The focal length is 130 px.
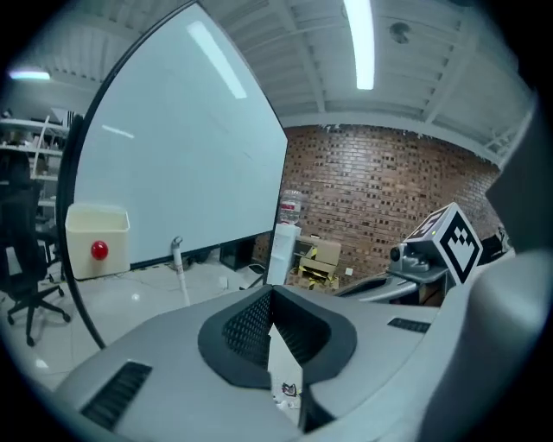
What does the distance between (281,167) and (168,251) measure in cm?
104.4

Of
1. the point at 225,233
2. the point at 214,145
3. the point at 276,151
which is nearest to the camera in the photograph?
the point at 214,145

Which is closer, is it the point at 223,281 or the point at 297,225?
the point at 223,281

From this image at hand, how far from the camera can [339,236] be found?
5.331 ft

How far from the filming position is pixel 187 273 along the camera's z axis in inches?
59.55

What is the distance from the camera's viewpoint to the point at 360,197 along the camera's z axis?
150.7 cm

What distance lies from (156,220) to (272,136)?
0.879 metres

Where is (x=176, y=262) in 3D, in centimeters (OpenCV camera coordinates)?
(-29.8, 14.8, 33.9)

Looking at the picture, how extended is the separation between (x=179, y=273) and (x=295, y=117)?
2.596 metres

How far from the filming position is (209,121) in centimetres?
38.3

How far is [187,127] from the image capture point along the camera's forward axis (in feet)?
1.040

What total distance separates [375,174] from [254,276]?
207.0cm

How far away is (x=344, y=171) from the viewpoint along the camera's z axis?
1.608 metres

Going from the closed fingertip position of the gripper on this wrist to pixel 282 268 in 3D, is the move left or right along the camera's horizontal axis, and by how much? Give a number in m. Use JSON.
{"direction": "right", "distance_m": 0.116}

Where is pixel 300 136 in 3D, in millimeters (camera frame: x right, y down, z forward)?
(456, -1288, 1908)

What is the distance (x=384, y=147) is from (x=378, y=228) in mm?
1124

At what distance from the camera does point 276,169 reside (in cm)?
103.6

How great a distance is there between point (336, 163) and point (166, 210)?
194.5 cm

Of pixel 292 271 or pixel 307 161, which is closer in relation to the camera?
pixel 292 271

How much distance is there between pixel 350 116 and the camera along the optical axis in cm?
153.6

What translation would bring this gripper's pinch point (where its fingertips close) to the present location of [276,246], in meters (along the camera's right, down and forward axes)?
(0.051, 0.341, 1.516)

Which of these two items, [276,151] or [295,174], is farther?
[295,174]

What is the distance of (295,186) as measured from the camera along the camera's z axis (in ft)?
6.350

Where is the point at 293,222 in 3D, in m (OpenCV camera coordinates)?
(0.272, 0.086, 1.663)

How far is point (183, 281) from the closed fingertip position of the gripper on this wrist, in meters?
0.409

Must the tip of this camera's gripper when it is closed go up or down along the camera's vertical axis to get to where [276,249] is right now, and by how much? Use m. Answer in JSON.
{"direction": "down", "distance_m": 0.376}

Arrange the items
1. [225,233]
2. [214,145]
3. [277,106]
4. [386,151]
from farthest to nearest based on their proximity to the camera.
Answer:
[277,106] → [386,151] → [225,233] → [214,145]
